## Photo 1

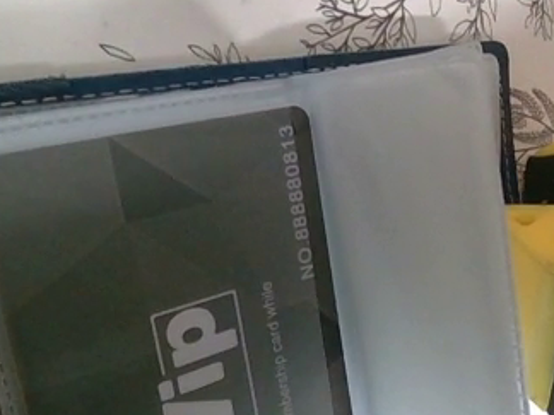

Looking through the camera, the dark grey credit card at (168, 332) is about 107 mm away.
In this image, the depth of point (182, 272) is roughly 108 mm.
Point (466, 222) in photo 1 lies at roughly 98 mm from the camera.
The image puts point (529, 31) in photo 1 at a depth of 164 mm.
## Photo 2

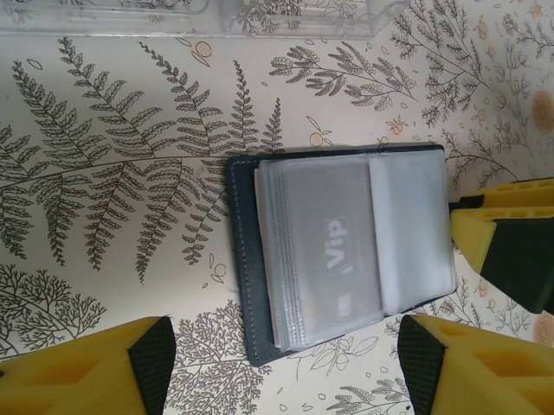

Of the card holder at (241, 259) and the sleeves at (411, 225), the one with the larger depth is the sleeves.
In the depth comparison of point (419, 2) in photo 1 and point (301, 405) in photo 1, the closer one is point (301, 405) in photo 1.
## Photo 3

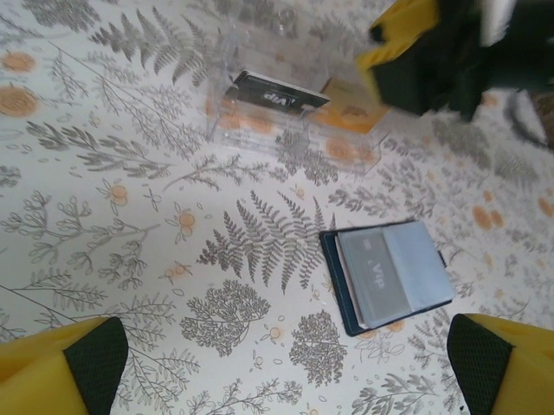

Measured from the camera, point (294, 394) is 273 mm away.
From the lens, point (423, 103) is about 251 mm away.
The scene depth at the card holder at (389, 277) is 354 mm.
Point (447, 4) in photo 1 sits 149 mm from the camera.
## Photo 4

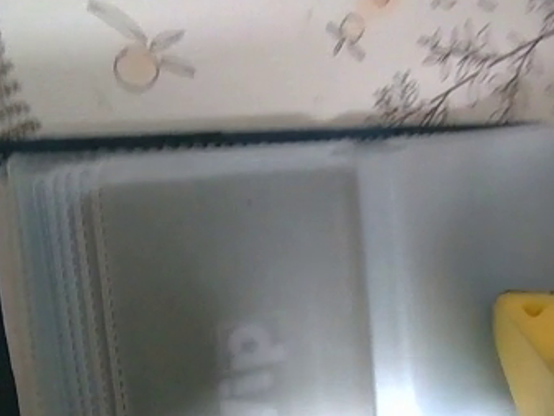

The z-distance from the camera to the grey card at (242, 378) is 125 mm.
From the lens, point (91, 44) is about 125 mm away.
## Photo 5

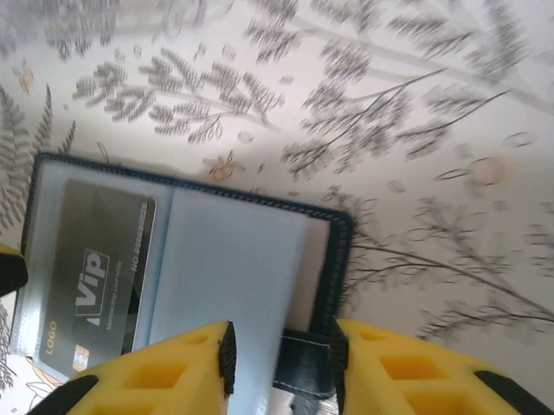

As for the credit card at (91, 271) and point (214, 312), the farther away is the credit card at (91, 271).
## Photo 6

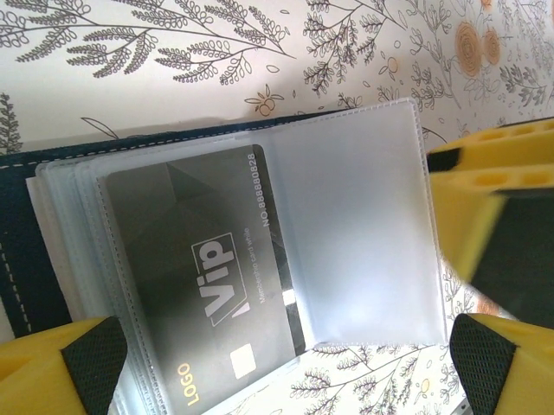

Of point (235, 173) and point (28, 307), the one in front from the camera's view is point (28, 307).
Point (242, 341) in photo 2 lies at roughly 166 mm from the camera.
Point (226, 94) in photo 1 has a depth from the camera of 114 mm.
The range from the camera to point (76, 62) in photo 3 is 294 mm.
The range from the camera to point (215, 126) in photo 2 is 160 mm.
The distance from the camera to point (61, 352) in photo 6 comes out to 71 mm.
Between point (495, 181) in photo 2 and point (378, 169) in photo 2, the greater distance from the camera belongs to point (495, 181) in photo 2.
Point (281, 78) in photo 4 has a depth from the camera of 143 mm.
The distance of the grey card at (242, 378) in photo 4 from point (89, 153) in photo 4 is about 52 mm.
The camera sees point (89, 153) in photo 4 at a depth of 122 mm.
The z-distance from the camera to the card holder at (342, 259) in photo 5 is 122 mm.
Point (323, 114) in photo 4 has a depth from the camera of 148 mm.
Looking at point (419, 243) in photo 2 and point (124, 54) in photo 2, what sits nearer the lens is point (124, 54) in photo 2.
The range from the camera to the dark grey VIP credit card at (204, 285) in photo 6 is 115 mm.
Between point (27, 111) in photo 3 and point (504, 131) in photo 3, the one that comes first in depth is point (27, 111) in photo 3.
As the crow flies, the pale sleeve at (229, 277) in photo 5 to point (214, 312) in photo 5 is 14 mm.
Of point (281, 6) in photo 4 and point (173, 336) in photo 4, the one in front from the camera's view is point (173, 336) in photo 4.
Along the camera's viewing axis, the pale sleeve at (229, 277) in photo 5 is 123 mm out.
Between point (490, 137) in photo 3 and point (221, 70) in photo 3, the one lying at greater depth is point (490, 137) in photo 3.
